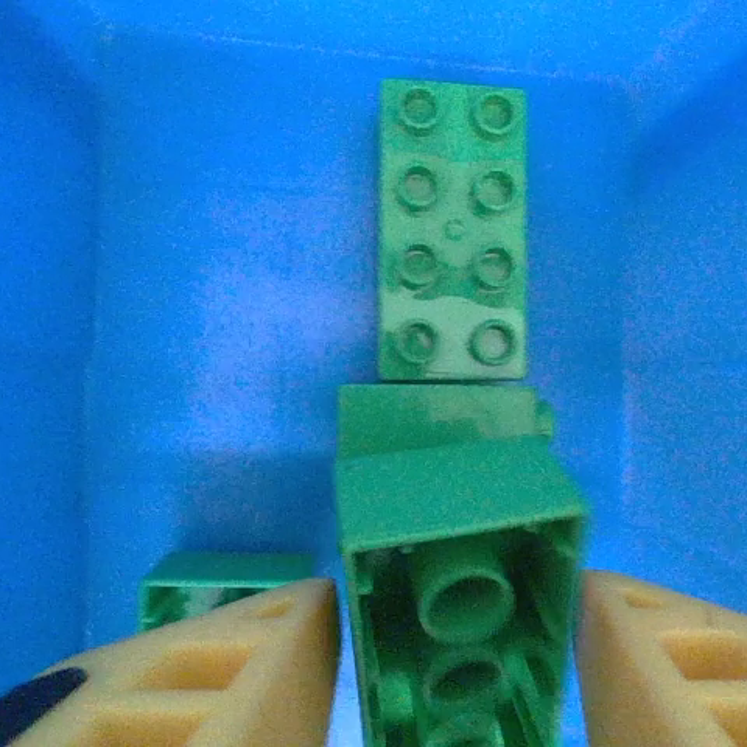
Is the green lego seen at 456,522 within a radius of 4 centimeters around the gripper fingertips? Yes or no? yes
